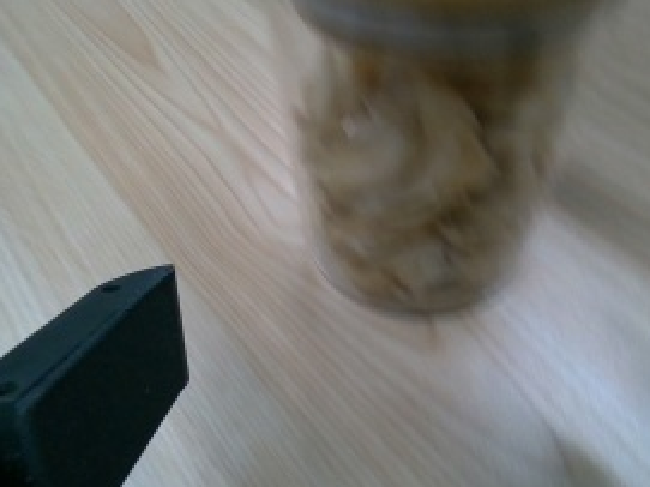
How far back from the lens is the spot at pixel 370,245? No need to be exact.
The depth is 14 cm.
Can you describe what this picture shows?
A blurry clear container filled with pale brown pieces stands on a light wood-grain surface, with a black gripper part at the lower left.
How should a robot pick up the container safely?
Grip it gently but firmly around its sides and keep it upright, since it may be breakable.
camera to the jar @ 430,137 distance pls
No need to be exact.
Its depth is about 11 cm.
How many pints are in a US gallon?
There are 8 pints in a US gallon.
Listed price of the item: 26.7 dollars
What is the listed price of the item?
26.7 dollars
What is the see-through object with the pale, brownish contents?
It looks like a clear jar or similar container, though the picture is blurry.
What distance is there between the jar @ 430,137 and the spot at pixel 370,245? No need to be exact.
I'd say 4 cm.
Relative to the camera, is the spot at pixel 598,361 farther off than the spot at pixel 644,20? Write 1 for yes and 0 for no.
0
